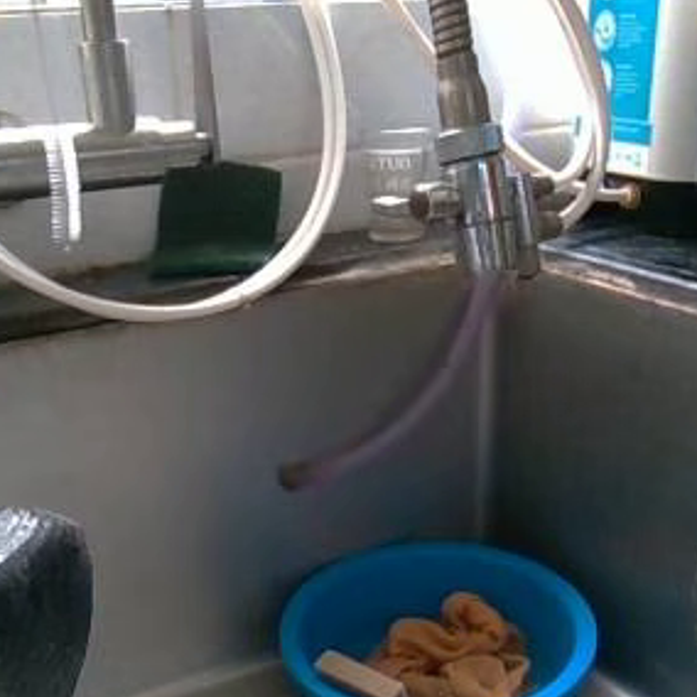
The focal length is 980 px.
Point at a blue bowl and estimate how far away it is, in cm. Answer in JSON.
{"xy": [347, 607], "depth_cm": 56.7}
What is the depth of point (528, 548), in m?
0.584
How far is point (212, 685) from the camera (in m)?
0.569
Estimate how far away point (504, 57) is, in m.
0.560
